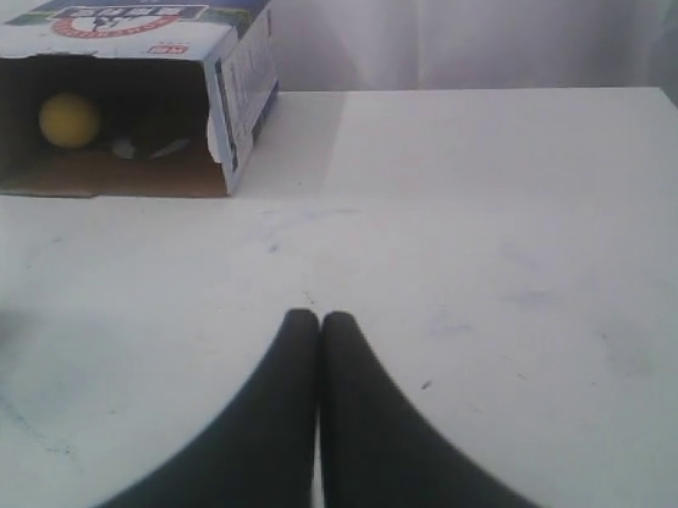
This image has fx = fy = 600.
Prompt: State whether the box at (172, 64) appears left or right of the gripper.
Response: left

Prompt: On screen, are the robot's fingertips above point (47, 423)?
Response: yes

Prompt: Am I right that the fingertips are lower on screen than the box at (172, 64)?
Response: yes

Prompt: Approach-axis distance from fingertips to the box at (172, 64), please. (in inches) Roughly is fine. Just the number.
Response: 15

